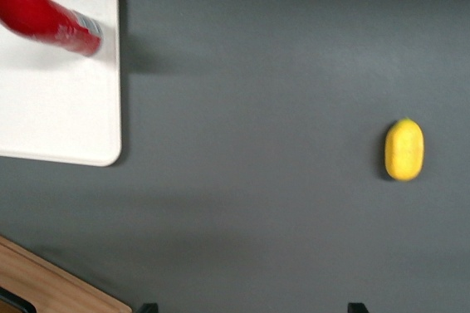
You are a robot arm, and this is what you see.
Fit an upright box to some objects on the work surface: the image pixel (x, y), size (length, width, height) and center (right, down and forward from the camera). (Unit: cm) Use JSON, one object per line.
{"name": "yellow oval object", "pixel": [404, 144], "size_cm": [8.2, 4.7, 4.3], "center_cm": [23.5, -1.3, 43.8]}

